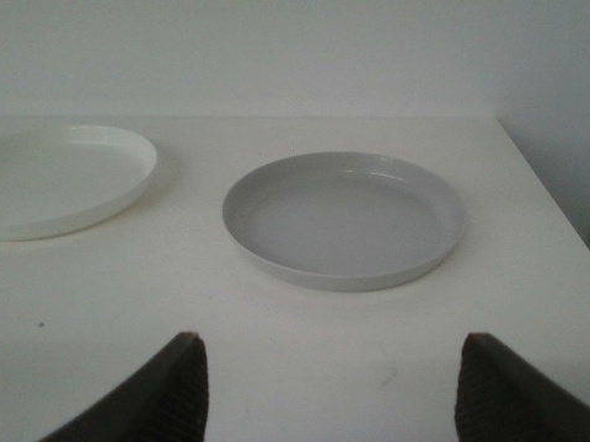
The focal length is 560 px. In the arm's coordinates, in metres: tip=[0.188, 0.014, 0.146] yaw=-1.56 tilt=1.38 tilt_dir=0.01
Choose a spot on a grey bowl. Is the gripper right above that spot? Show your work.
Grey bowl: pixel (343, 220)
Going straight down, the gripper lands: below the picture
Offset right in the picture ≈ 0.020 m
Offset up in the picture ≈ 0.301 m
Picture right, in the arm's axes = (cos(yaw), sin(yaw)) = (cos(-1.56), sin(-1.56)) = (0.011, -1.000)
Picture up, in the arm's axes = (-sin(yaw), cos(yaw)) = (1.000, 0.011)
Move = offset right · picture right + offset up · picture up = 0.020 · (0.011, -1.000) + 0.301 · (1.000, 0.011) = (0.301, -0.017) m
Target = tip + move = (0.188, 0.014) + (0.301, -0.017) = (0.489, -0.003) m
Length of the move = √(0.301² + (-0.017)²) = 0.301 m
Lined up (within 0.02 m)? 0.301 ≥ 0.02, so no
